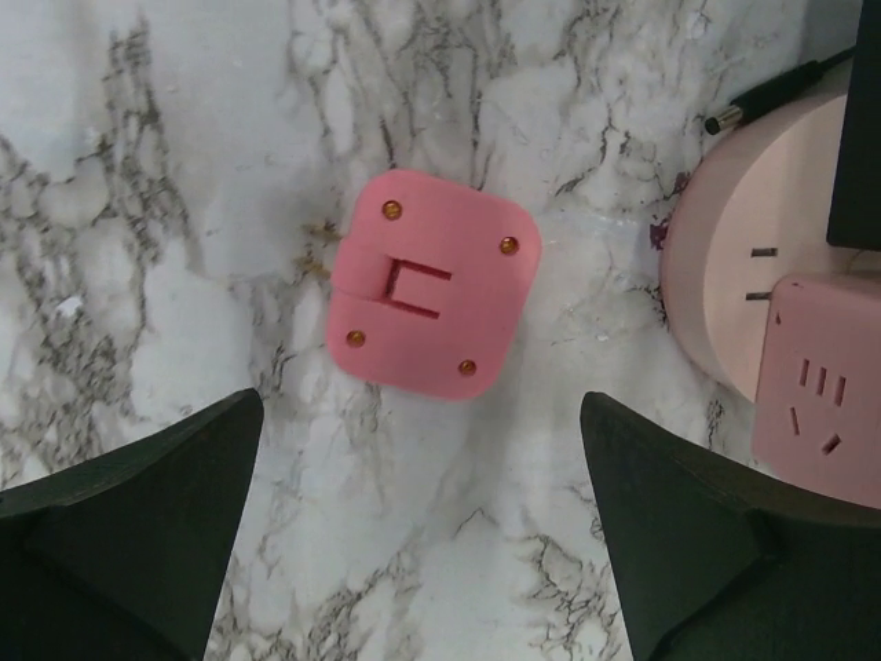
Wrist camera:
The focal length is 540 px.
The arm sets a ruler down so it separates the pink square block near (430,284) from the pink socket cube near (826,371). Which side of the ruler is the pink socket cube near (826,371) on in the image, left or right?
Right.
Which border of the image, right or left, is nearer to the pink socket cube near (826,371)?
Right.
